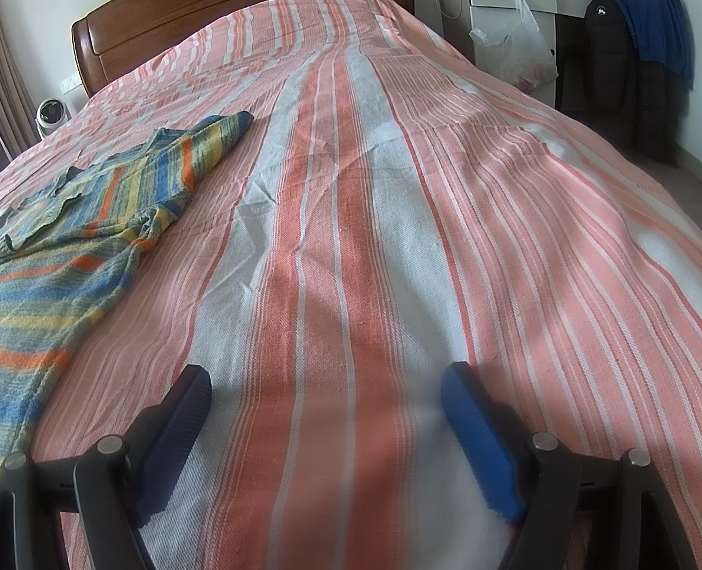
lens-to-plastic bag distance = 104.6 cm.
